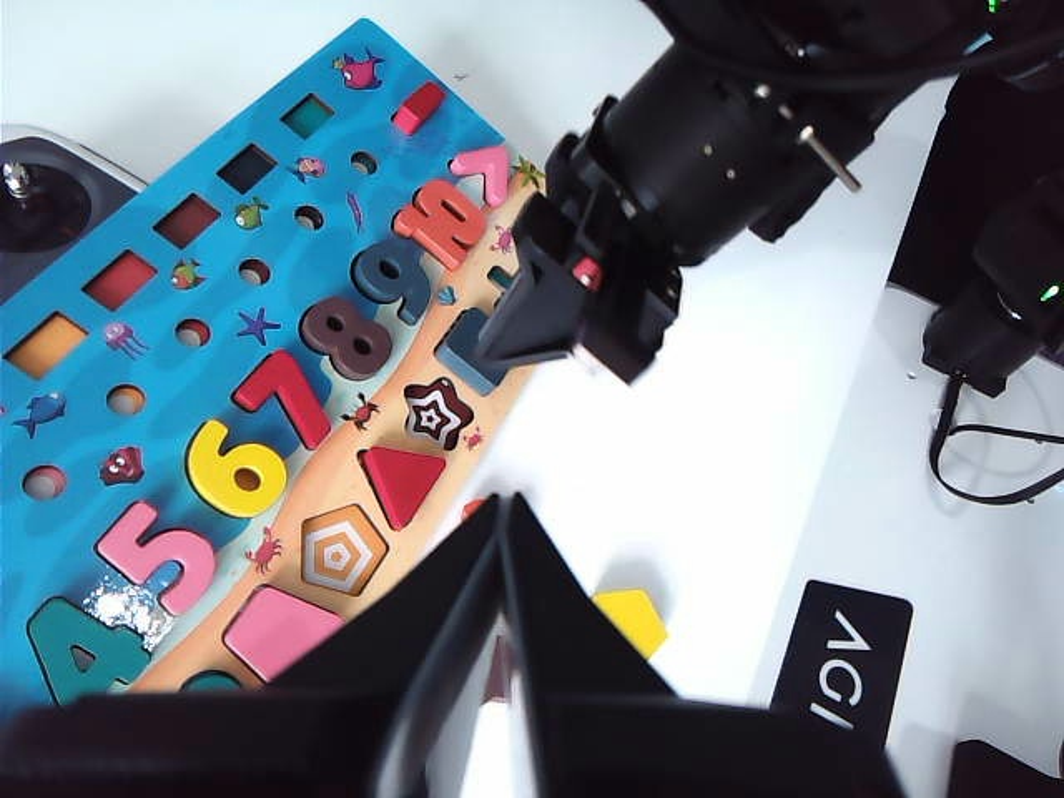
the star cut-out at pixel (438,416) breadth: 33 mm
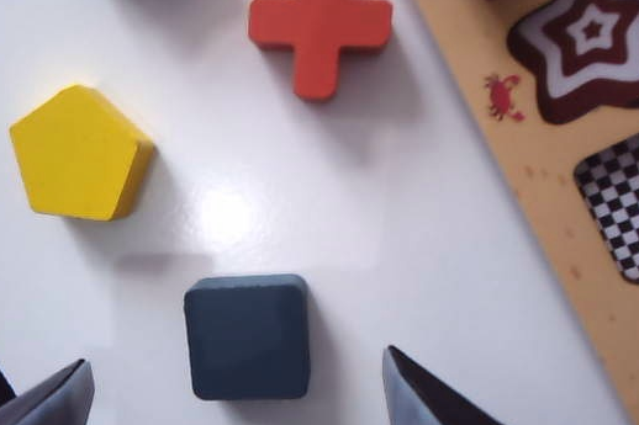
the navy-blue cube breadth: 37 mm
